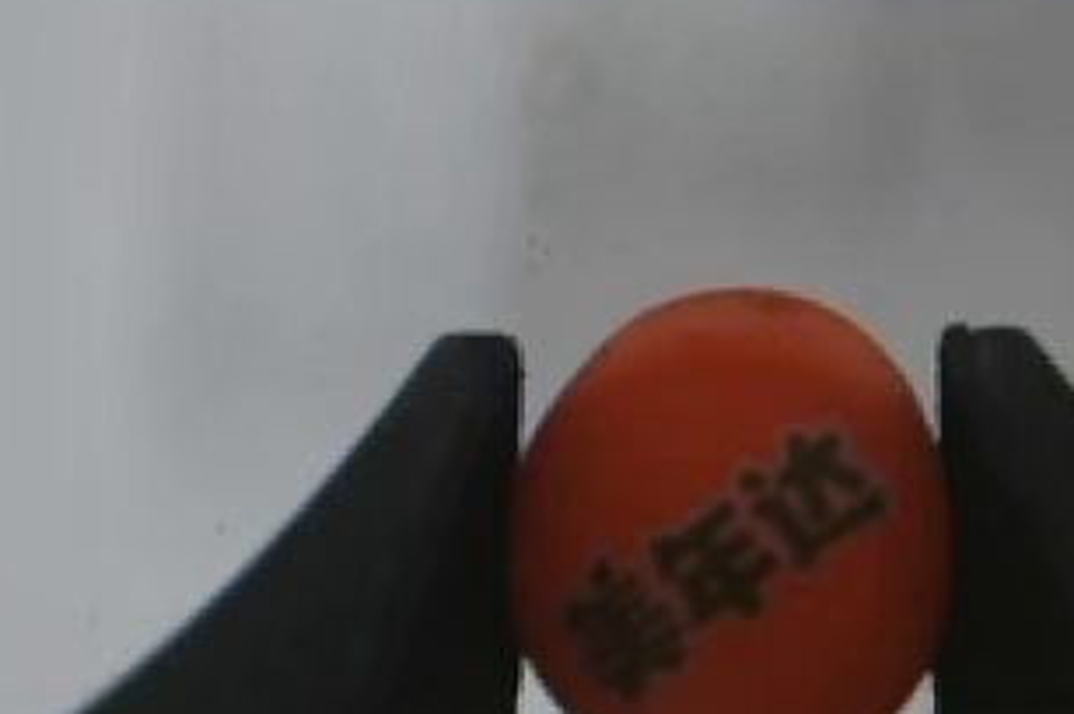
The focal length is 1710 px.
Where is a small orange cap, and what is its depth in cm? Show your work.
Pixel: (736, 540)
Edge pixels: (516, 539), (946, 539)
Size in pixels = 946 - 516 = 430 px
True size ~ 2.6 cm
Distance from the camera = focal length * true size / size in pixels = 1710 * 2.6 / 430 = 10.3 cm
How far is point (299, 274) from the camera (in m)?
0.15
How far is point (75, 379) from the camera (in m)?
0.15
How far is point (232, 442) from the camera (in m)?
0.15
